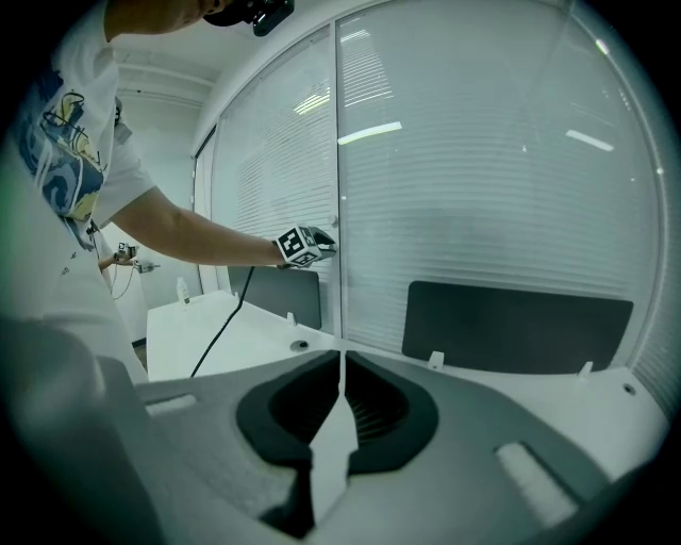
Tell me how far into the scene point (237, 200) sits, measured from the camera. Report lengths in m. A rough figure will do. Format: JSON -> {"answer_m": 0.84}
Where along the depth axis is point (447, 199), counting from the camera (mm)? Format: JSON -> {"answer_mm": 351}
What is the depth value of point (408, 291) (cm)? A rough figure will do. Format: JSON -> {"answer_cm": 44}
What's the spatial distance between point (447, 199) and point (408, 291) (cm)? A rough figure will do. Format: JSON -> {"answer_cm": 27}
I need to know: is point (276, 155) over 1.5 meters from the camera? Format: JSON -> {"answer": false}
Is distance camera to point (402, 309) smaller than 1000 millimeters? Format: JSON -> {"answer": true}
